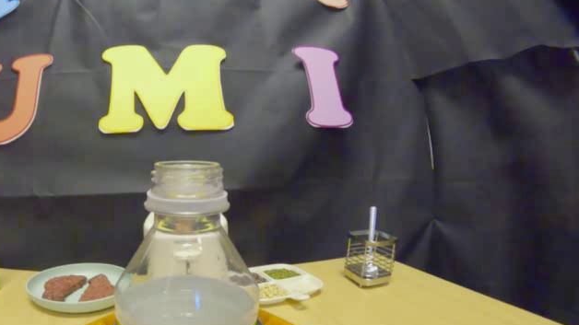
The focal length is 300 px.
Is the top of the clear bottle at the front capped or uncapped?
Uncapped.
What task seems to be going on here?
It looks like food and drink items are being set out or handled on a table.
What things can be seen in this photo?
There is a clear bottle, a round plate with brown food, a white divided dish, a small wire holder, a wooden-coloured table and colourful letters on a black backdrop.
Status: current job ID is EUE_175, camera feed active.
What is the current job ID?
The current job ID is EUE_175.
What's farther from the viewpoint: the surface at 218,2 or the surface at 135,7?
the surface at 218,2
